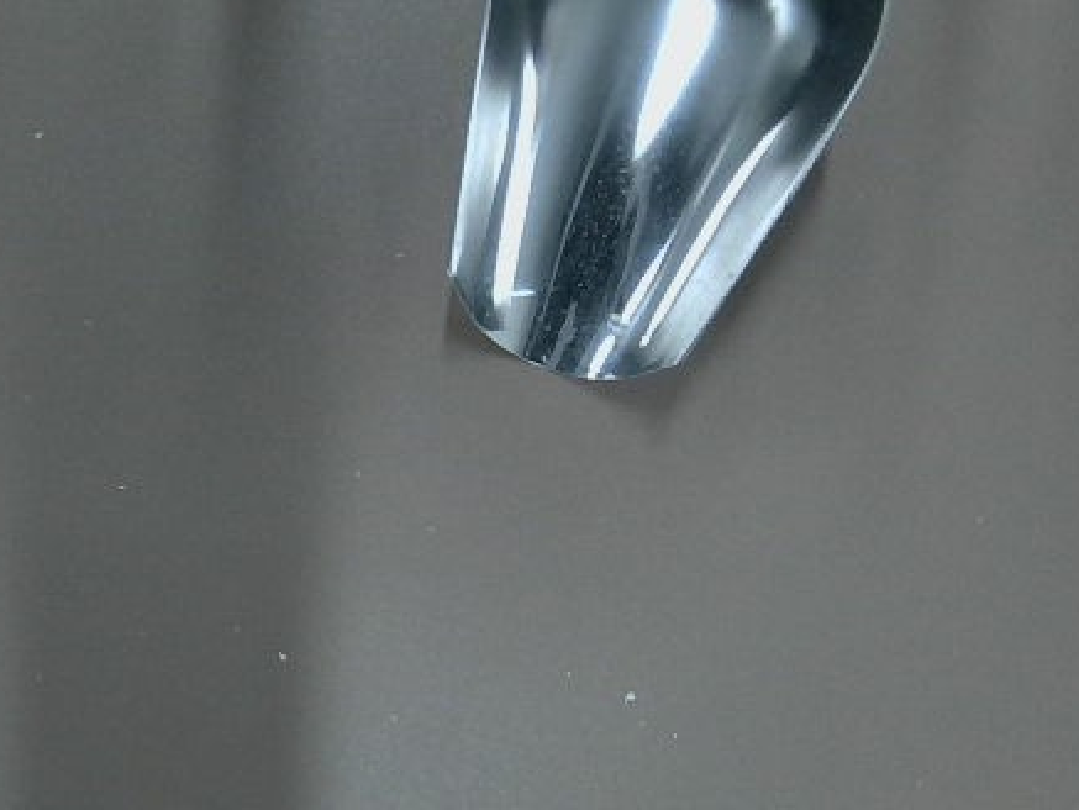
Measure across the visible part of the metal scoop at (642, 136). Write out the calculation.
Physical span ~ 9.1 cm
Edges: (472, 112), (814, 161)
Span in pixels = sqrt((814 - 472)**2 + (161 - 112)**2) = 345 px
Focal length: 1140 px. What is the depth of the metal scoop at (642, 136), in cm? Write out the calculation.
Depth = focal length * physical span / span in pixels = 1140 * 9.1 / 345 = 30.1 cm
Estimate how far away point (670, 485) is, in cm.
33.1
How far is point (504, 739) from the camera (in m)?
0.338
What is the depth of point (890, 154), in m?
0.323
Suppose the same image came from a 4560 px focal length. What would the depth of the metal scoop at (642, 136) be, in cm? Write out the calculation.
Depth = focal length * physical span / span in pixels = 4560 * 9.1 / 345 = 120.3 cm
